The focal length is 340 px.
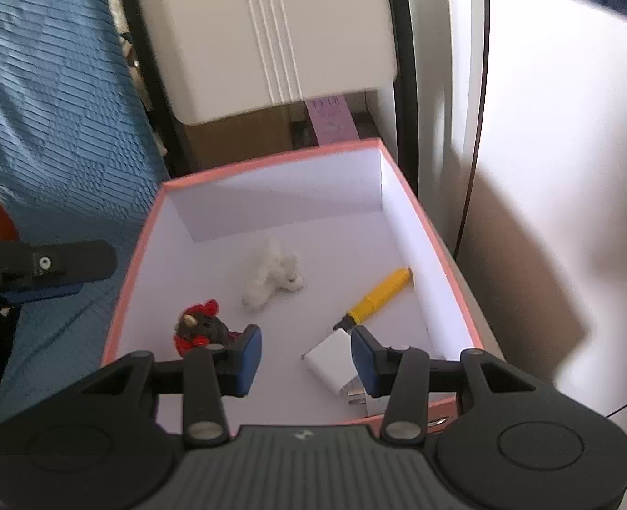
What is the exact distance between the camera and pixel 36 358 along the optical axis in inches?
15.57

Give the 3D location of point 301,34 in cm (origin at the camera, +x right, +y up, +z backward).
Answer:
(-1.3, 27.1, -35.0)

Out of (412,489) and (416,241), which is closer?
(412,489)

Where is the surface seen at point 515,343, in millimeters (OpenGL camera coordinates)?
(302, -131, -426)

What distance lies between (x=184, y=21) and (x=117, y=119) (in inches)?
6.13

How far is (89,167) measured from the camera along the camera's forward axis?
0.403 metres

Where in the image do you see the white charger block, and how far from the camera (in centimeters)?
(330, 356), 31.7 centimeters

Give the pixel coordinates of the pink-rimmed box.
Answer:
(265, 161)

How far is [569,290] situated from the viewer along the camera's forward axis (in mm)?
307

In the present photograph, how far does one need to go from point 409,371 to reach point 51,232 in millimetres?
614

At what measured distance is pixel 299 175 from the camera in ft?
1.409

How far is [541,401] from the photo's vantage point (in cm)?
5.7

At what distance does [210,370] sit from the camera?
81 millimetres

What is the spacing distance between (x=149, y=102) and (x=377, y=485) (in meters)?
0.469

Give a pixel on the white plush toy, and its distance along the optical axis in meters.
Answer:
[271, 277], 0.394 meters

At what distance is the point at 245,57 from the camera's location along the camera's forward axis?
354 mm

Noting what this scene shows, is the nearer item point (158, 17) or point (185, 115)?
point (158, 17)

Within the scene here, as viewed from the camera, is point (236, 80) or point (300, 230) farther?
point (300, 230)

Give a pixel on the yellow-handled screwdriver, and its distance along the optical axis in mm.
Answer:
[379, 295], 359 mm

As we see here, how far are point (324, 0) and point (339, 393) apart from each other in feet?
1.439

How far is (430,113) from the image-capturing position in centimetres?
50.7
